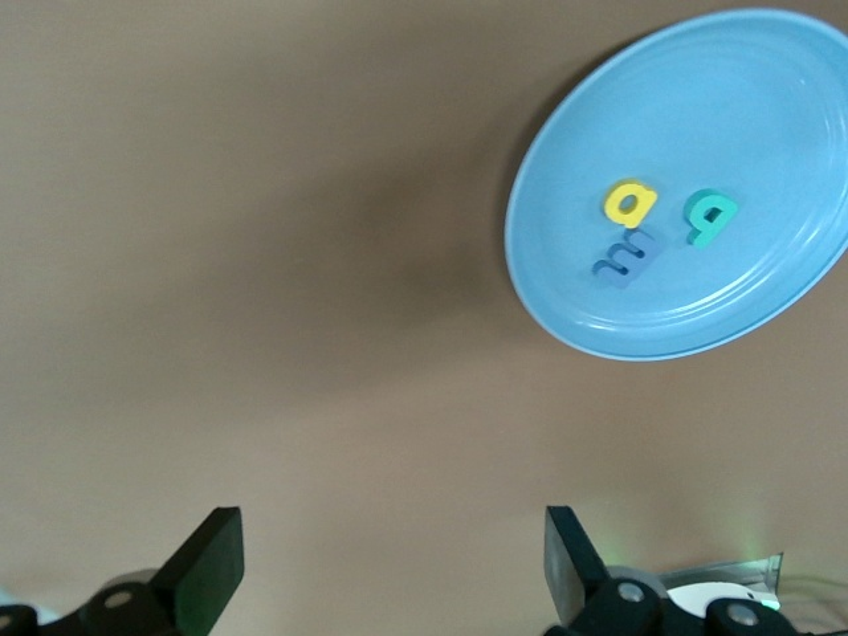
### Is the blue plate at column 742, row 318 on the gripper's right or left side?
Right.

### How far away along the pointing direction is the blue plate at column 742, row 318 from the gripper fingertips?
0.162 m.

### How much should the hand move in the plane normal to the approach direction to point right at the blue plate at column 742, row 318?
Right: 0.208 m, up: 0.052 m.

